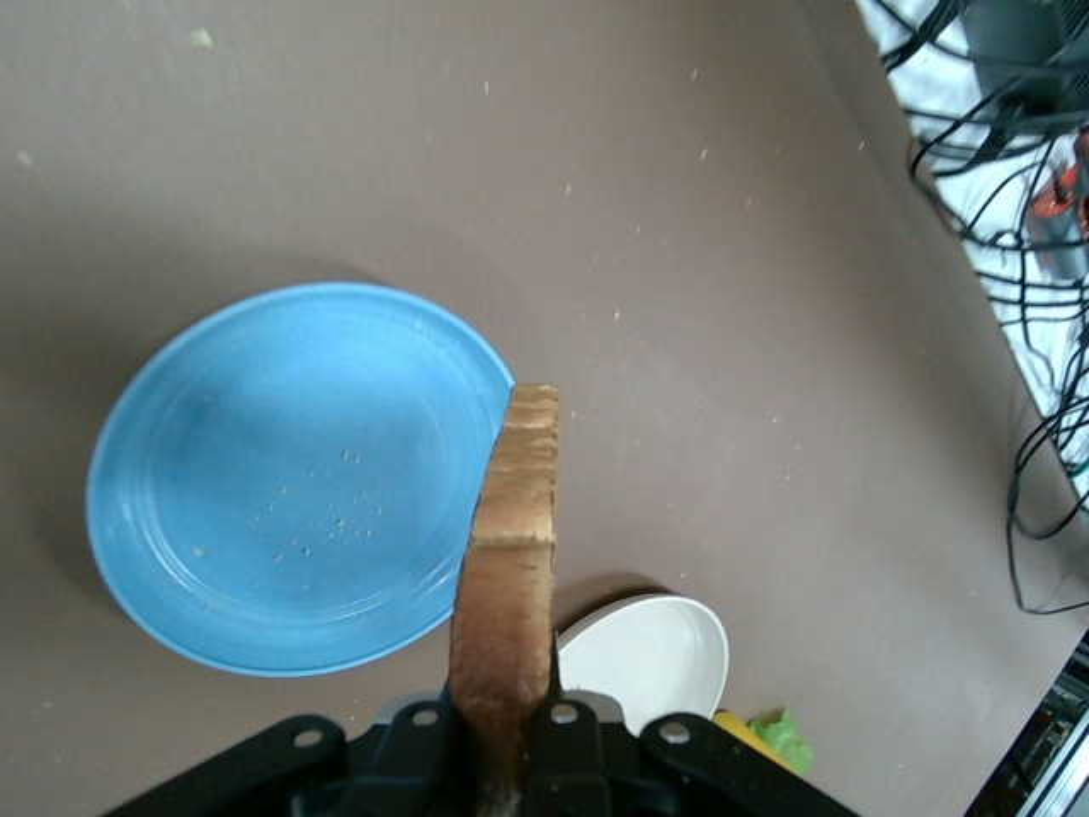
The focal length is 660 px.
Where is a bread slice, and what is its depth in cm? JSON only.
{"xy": [511, 545], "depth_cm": 12.9}
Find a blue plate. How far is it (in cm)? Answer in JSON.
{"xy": [274, 485], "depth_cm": 30.8}
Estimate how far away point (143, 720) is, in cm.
32.3
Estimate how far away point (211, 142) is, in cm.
25.9
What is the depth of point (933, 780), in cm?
92.8
